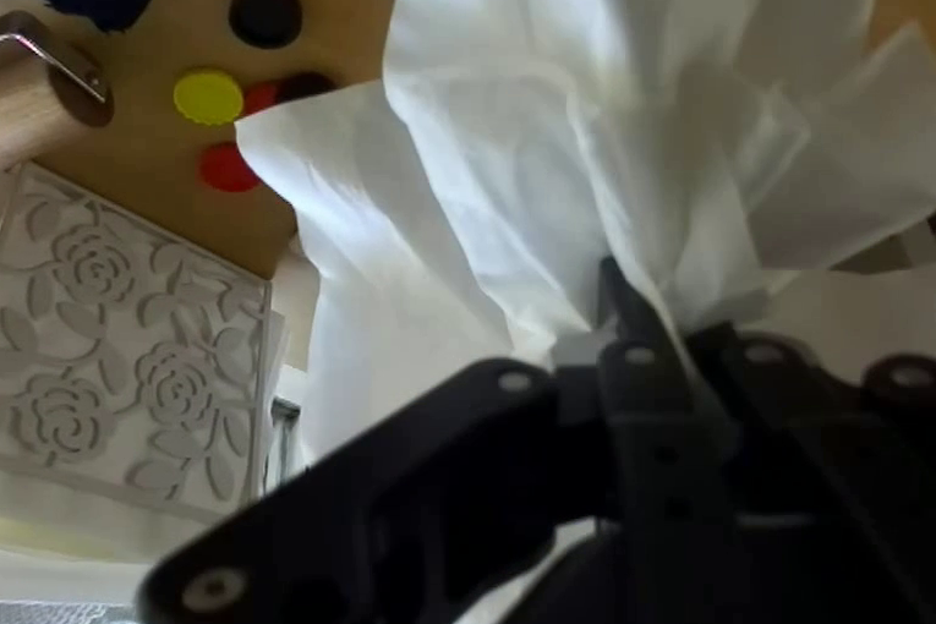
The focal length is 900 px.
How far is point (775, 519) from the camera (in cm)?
9.9
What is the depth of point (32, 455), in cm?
37.4
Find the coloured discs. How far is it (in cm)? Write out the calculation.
Pixel: (208, 97)
Edge pixels: (173, 97), (244, 97)
Span in the image = 244 − 173 = 71 px
Physical span ≈ 3.3 cm
Depth = focal length × physical span / span in the image = 900 × 3.3 / 71 = 41.8 cm
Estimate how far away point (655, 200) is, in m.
0.145
